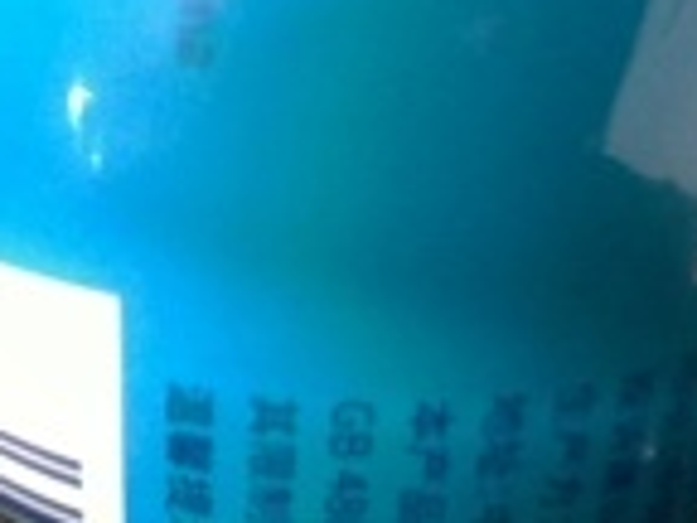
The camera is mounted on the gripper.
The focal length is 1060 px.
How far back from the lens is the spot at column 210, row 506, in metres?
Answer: It's roughly 0.061 m from the lens.
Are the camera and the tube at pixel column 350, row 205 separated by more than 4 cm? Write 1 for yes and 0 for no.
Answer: 1
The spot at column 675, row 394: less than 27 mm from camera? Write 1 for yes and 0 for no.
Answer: 0
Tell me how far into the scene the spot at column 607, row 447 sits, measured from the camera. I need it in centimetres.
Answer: Around 6.5 cm.
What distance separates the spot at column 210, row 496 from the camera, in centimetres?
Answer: The spot at column 210, row 496 sits about 6.1 cm away.
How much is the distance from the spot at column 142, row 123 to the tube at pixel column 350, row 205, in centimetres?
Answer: roughly 1.1 cm
